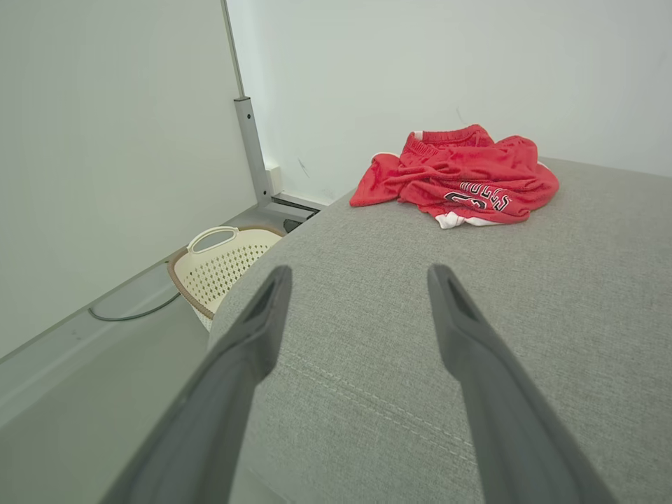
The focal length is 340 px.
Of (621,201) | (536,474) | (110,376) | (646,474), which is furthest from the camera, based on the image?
(110,376)

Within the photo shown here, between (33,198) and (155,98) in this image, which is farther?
(155,98)

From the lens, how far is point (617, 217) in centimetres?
31.0

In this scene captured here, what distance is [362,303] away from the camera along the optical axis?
0.279 metres

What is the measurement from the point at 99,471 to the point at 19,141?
0.541 m

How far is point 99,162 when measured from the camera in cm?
66.7

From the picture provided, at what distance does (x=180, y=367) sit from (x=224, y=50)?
73.1 cm

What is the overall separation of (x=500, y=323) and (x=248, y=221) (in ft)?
2.891

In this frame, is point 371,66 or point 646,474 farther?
point 371,66

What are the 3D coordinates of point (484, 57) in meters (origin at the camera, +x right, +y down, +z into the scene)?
(0.282, -0.370, 0.625)

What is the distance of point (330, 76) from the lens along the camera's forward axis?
82.4 cm

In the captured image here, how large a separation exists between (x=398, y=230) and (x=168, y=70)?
67.6cm

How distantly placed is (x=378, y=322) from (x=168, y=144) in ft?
2.339

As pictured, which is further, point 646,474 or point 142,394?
point 142,394

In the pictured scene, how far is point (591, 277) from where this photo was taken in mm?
252

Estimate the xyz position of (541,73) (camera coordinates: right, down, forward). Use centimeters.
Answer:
(37.0, -32.3, 58.3)

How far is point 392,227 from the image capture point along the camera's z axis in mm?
355

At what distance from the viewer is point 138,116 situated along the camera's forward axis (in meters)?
0.706

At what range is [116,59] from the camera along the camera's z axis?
2.139ft

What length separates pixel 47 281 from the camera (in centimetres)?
63.5

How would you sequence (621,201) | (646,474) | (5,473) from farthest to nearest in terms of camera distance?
1. (5,473)
2. (621,201)
3. (646,474)

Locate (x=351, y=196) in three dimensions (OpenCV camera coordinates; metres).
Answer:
(0.022, -0.076, 0.459)

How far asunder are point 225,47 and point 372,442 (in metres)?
0.920
